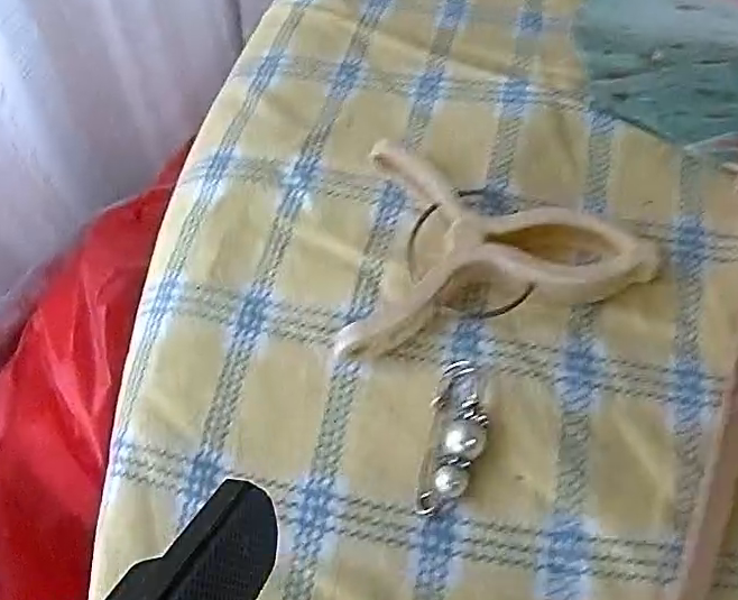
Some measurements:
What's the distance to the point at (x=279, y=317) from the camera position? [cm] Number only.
18.8
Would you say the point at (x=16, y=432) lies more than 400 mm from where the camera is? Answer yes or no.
No.
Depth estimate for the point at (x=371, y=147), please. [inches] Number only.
8.4
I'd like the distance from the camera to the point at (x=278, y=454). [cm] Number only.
16.8
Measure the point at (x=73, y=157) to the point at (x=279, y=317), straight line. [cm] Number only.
26.9
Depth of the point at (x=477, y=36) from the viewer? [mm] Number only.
237
